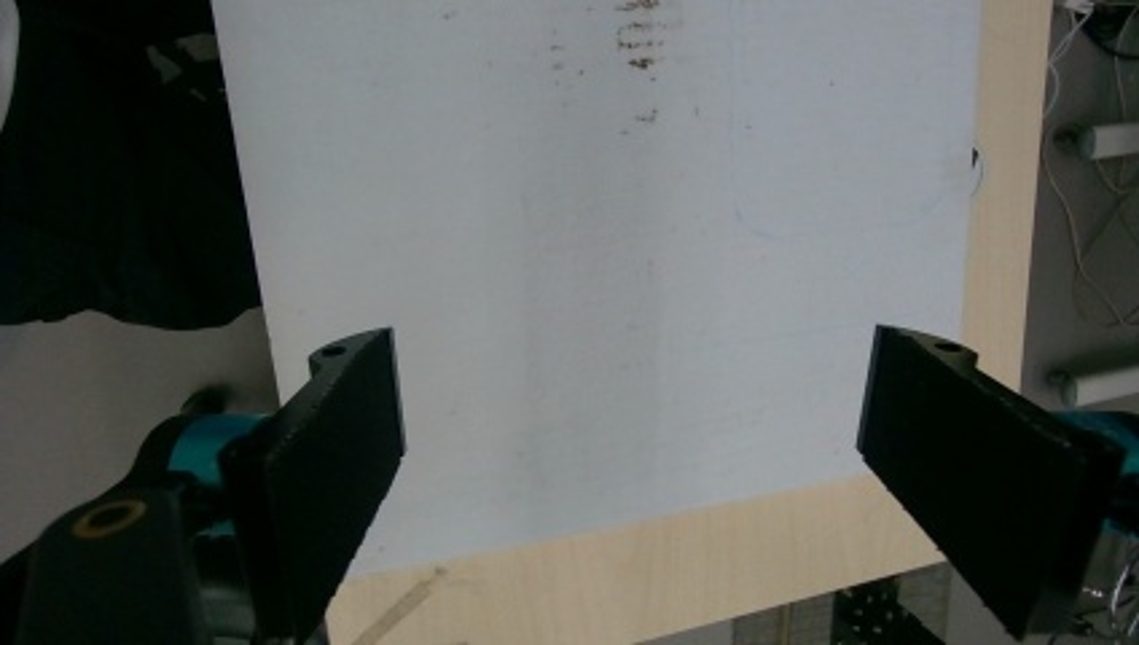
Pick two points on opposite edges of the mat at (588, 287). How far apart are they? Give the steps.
Real span ≈ 49.6 cm
Opposite edges: (261, 287), (960, 287)
Apparent span = 960 - 261 = 699 px
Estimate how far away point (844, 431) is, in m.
0.448
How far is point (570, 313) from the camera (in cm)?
37.9
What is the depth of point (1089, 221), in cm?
130.0
